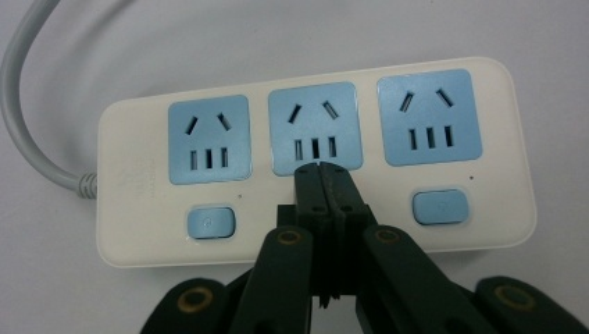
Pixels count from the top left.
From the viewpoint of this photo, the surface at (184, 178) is 12.0 centimeters away.
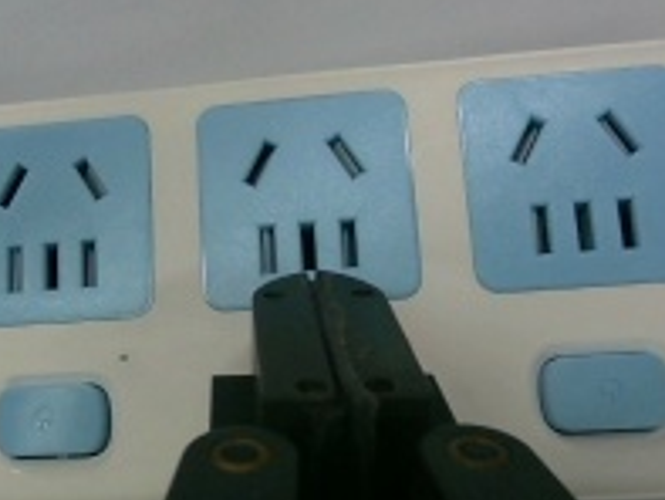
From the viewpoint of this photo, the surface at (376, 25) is 15.8 centimeters away.
